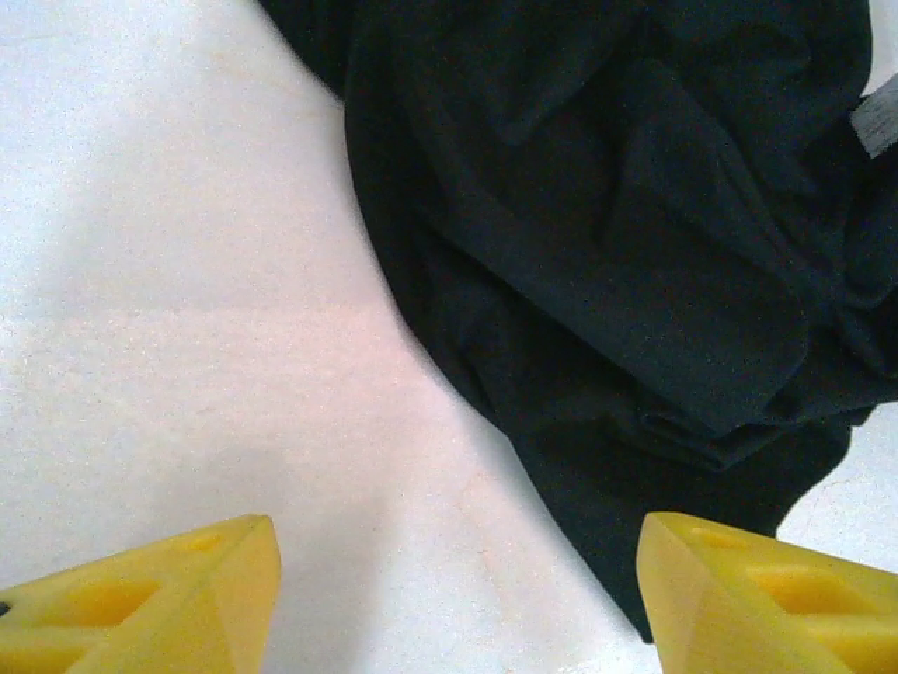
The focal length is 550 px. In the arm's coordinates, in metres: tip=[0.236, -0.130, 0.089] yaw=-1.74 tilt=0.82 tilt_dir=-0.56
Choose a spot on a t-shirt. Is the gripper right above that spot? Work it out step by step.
T-shirt: pixel (632, 281)
Spot straight below the gripper: (361, 526)
Offset right in the picture ≈ 0.078 m
Offset up in the picture ≈ 0.074 m
Picture right, in the arm's axes = (cos(yaw), sin(yaw)) = (cos(-1.74), sin(-1.74)) = (-0.168, -0.986)
Picture up, in the arm's axes = (-sin(yaw), cos(yaw)) = (0.986, -0.168)
Move = offset right × picture right + offset up × picture up = 0.078 × (-0.168, -0.986) + 0.074 × (0.986, -0.168) = (0.060, -0.089) m
Target = tip + move = (0.236, -0.130) + (0.060, -0.089) = (0.296, -0.219) m
Length of the move = √(0.060² + (-0.089)²) = 0.107 m
Lined up (within 0.02 m)? 0.107 ≥ 0.02, so no
